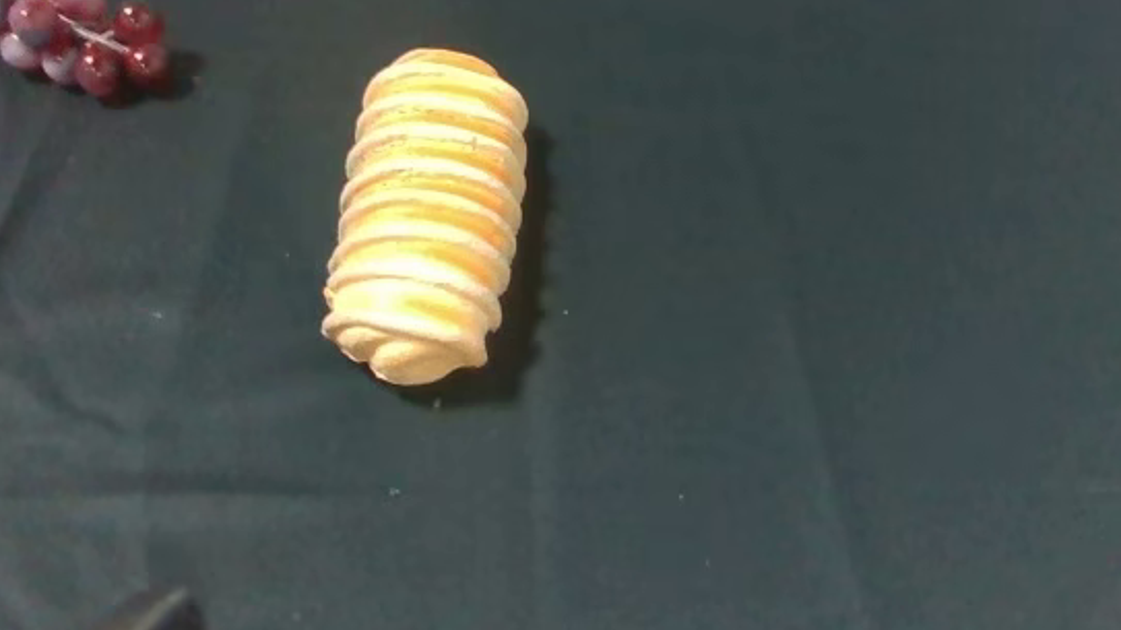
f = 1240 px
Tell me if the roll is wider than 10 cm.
Nope
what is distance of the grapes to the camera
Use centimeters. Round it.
Maybe 50 cm.
